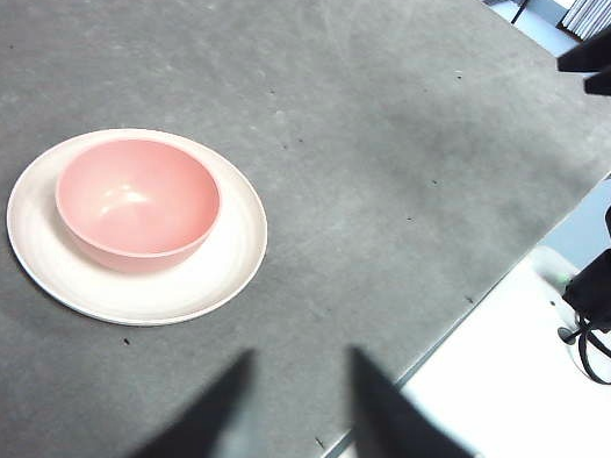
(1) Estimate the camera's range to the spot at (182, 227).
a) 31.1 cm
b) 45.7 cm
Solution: b
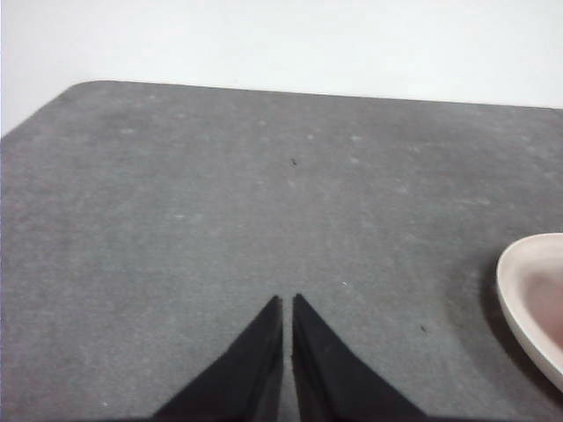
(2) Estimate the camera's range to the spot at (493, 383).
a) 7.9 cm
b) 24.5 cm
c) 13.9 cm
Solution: b
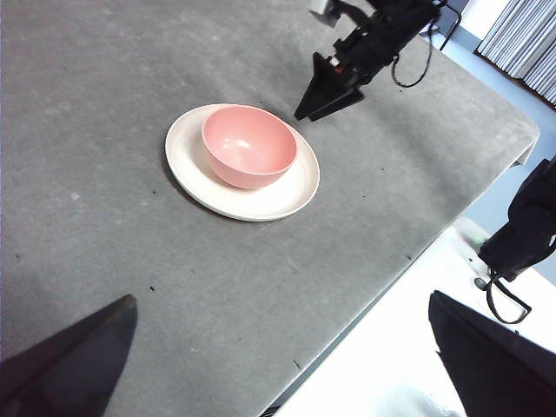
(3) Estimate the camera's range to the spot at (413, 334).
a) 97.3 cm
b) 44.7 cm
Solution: b
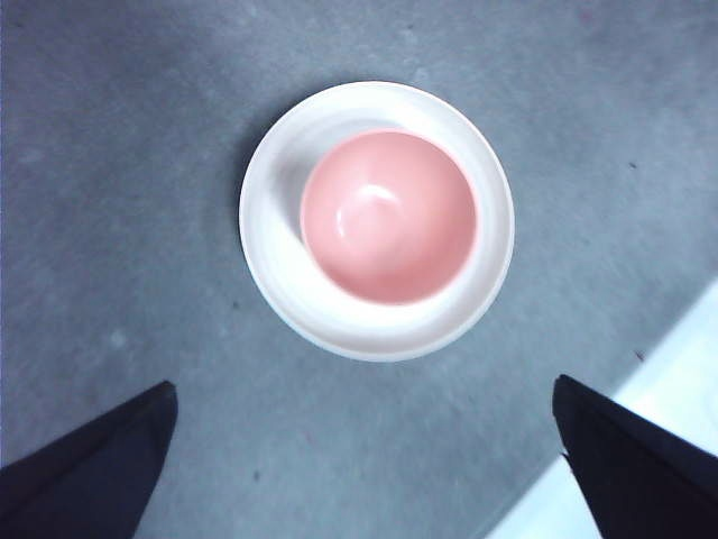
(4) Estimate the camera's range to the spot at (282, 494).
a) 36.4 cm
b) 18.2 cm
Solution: a
